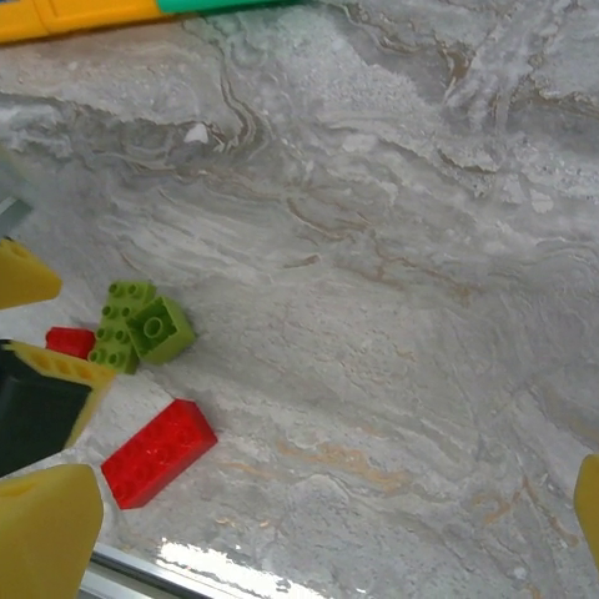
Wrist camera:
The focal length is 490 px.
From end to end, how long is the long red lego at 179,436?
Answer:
66 millimeters.
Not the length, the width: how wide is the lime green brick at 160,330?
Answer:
37 millimeters.
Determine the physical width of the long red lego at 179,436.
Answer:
33 millimeters.
